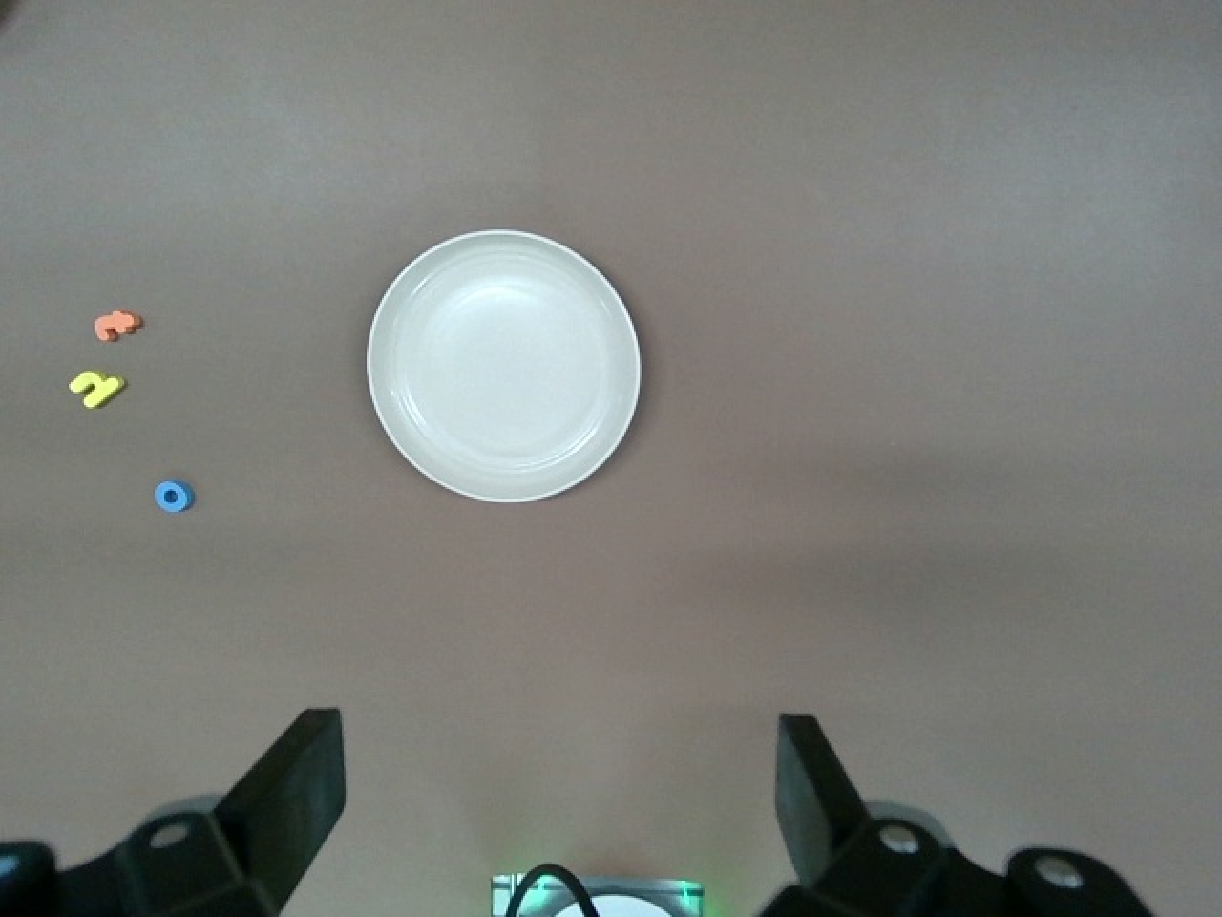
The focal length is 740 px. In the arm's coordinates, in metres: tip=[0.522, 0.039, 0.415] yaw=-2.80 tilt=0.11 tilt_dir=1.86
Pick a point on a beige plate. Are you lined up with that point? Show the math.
Beige plate: at (503, 365)
Spot straight below the gripper: (599, 420)
Offset right in the picture ≈ -0.072 m
Offset up in the picture ≈ 0.042 m
Picture right, in the arm's axes = (cos(yaw), sin(yaw)) = (cos(-2.80), sin(-2.80)) = (-0.942, -0.335)
Picture up, in the arm's axes = (-sin(yaw), cos(yaw)) = (0.335, -0.942)
Move = offset right * picture right + offset up * picture up = -0.072 * (-0.942, -0.335) + 0.042 * (0.335, -0.942) = (0.082, -0.015) m
New position = tip + move = (0.522, 0.039) + (0.082, -0.015) = (0.604, 0.024) m
Distance to move = sqrt(0.082^2 + (-0.015)^2) = 0.083 m
Lined up (within 0.02 m)? 0.083 >= 0.02, so no
